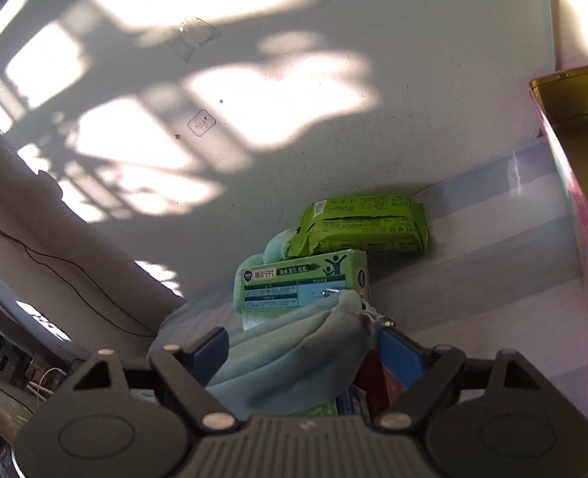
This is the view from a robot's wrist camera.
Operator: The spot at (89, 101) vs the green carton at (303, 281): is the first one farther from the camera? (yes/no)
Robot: yes
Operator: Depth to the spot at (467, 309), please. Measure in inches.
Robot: 7 in
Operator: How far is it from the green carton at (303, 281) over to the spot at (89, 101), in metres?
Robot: 0.36 m
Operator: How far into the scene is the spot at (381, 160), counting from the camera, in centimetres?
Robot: 31 cm
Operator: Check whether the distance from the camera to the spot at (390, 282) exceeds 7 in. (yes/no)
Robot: yes
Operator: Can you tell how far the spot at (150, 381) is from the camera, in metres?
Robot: 0.08 m
